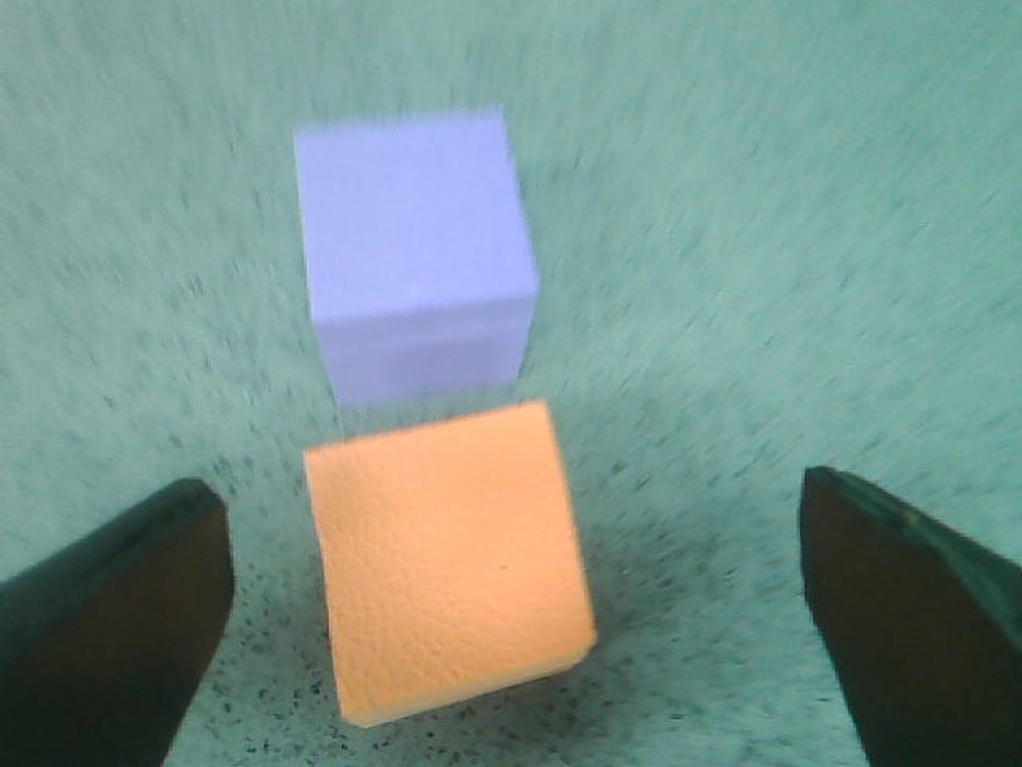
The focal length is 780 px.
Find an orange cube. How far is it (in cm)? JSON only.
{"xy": [459, 592], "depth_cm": 17.4}
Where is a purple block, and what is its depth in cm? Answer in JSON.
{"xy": [420, 267], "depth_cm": 21.1}
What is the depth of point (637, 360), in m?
0.27
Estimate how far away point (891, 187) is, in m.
0.31
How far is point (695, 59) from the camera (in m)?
0.34
